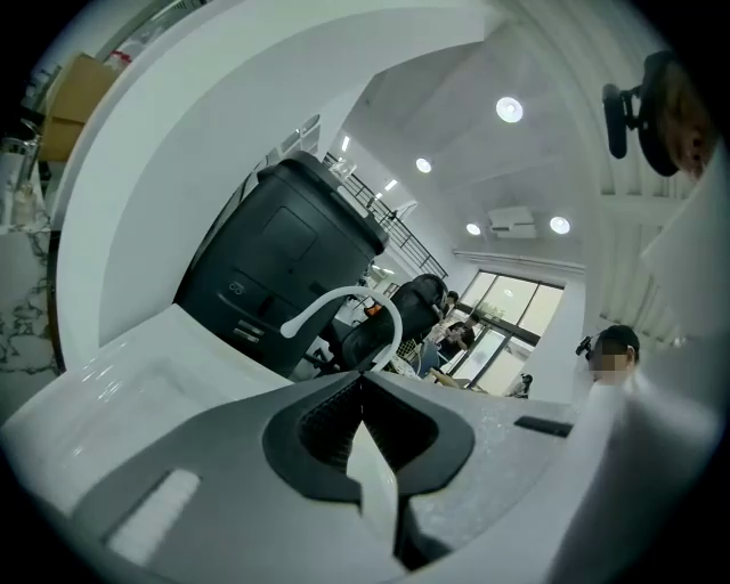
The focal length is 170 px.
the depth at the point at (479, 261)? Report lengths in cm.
The depth is 587.0 cm.

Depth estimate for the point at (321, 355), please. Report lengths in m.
Depth: 1.522 m.

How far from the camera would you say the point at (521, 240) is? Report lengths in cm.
Somewhere near 422.5 cm.

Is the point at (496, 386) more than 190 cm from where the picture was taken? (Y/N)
Y

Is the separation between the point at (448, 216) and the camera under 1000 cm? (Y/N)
Y

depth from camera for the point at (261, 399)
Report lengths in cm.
6.5 cm from the camera.

